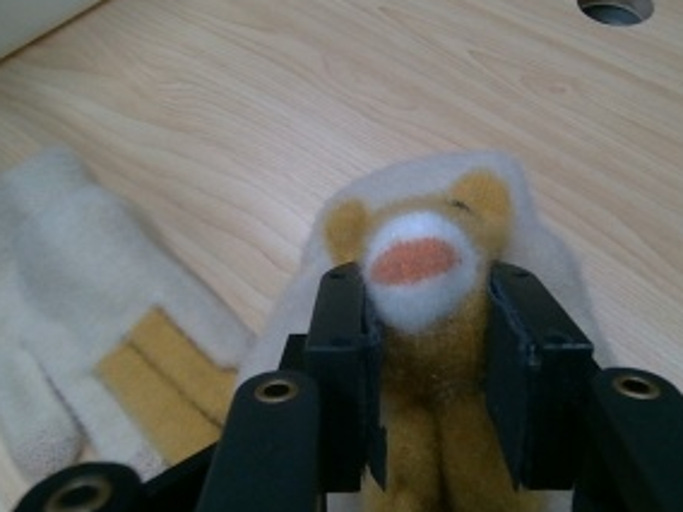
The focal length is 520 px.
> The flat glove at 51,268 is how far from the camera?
24.9 cm.
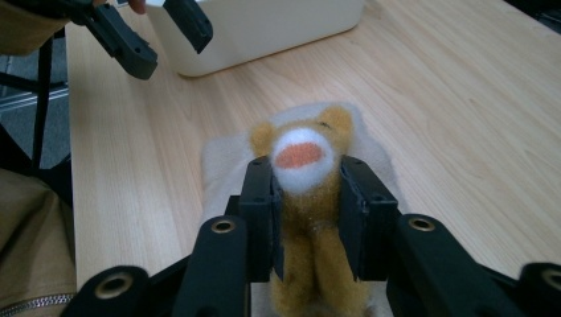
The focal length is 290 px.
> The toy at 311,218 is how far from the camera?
7.9 cm.
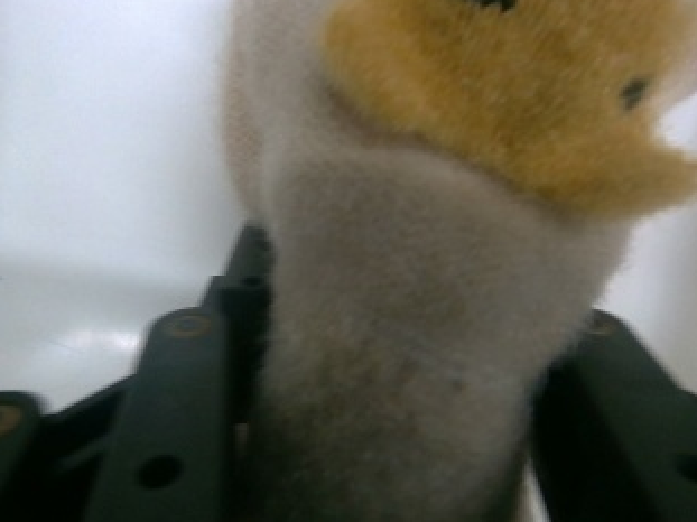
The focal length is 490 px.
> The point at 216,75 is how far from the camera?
10.2 cm.
